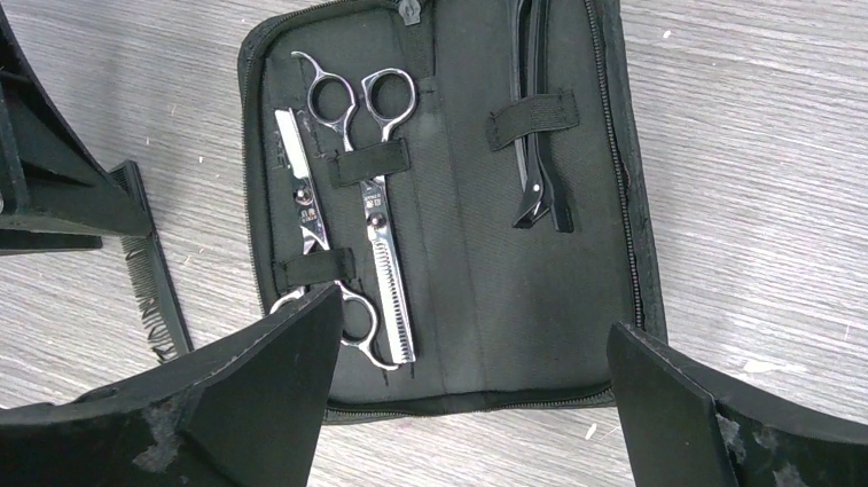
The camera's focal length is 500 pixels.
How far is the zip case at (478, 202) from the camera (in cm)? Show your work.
Actual size ≈ 19.3 cm
Edge pixels: (247, 218), (644, 191)
Size in pixels = √((644 − 247)² + (218 − 191)²) = 398 px
Depth = focal length × actual size ÷ size in pixels = 500 × 19.3 ÷ 398 = 24.2 cm
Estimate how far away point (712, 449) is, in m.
0.083
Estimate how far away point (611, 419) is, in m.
0.240
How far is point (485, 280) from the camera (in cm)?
23.9
